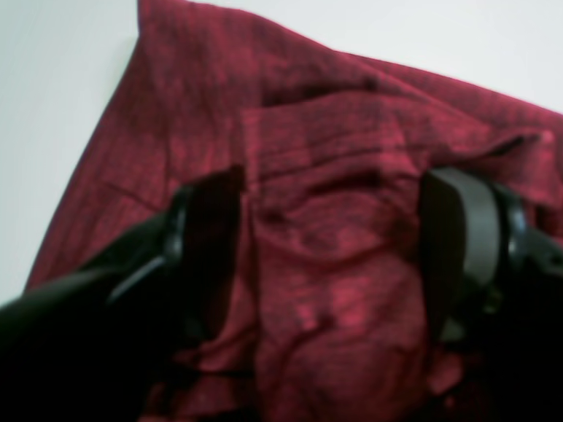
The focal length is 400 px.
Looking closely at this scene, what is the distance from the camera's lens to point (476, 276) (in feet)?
0.233

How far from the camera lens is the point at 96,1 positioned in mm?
143

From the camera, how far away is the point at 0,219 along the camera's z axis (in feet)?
0.491

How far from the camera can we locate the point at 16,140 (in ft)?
0.489

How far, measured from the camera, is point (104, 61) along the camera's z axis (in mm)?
141

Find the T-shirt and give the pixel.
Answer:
[334,297]
